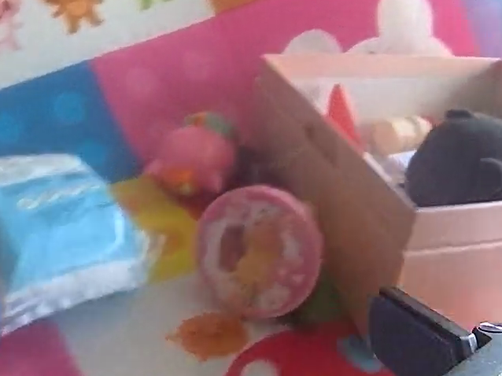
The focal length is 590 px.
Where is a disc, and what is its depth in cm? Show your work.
Pixel: (260, 250)
Opposite edges: (259, 185), (259, 321)
Size in the image = 321 - 185 = 136 px
Physical size: about 5.7 cm
Depth = focal length * physical size / size in the image = 590 * 5.7 / 136 = 24.7 cm
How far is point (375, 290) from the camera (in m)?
0.21
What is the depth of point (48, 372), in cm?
20.7
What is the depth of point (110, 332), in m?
0.23
